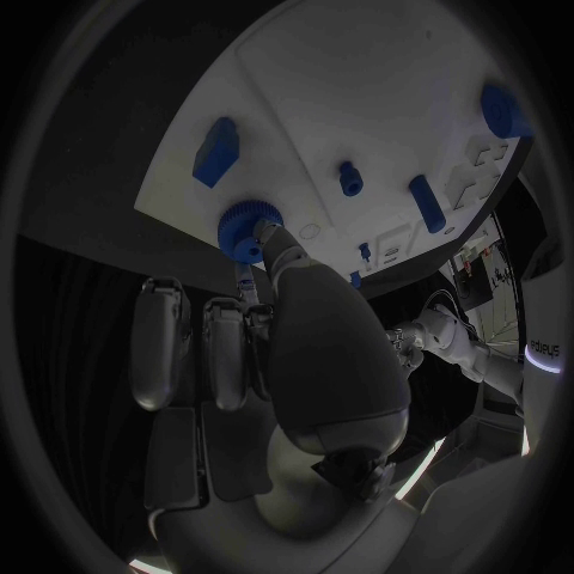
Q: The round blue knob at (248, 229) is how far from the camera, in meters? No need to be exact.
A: Roughly 0.13 meters.
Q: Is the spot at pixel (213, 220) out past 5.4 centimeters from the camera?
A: Yes.
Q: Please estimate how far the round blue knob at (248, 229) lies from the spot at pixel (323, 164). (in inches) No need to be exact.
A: Roughly 3 inches.
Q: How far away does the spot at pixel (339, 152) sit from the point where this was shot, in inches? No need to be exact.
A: Roughly 3 inches.
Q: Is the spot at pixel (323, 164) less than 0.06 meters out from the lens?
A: No.
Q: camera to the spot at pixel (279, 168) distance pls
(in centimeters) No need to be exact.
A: Roughly 10 centimeters.
